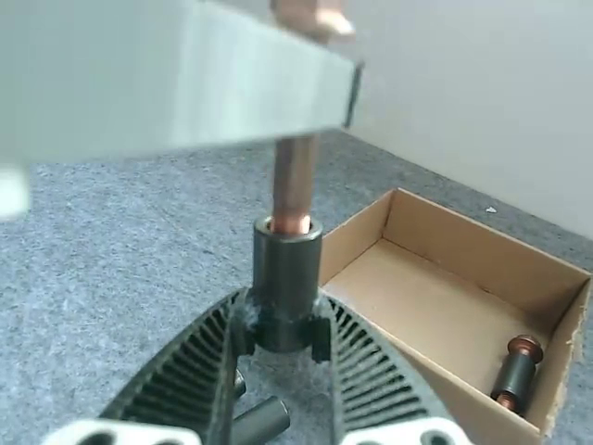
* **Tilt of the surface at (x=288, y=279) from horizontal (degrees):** 79
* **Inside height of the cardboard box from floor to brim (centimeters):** 5.0
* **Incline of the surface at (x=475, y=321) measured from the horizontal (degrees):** 2
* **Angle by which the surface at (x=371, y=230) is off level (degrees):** 89
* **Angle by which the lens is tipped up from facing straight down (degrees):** 56
